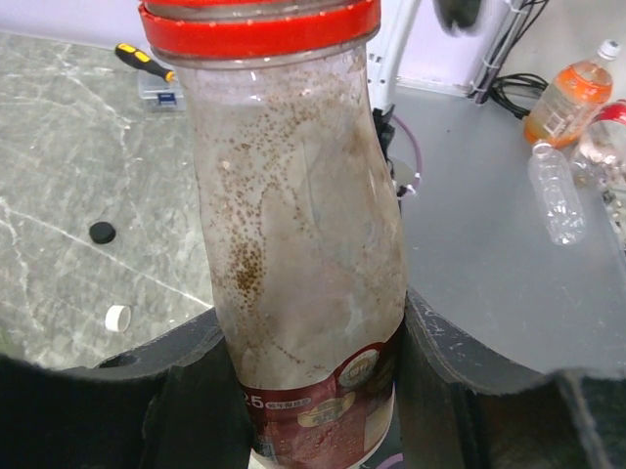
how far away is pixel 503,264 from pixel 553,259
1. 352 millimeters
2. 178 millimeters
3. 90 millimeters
3.
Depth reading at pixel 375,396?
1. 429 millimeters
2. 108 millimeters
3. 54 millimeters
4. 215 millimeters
2.
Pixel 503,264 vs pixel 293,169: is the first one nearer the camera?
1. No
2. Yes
1.
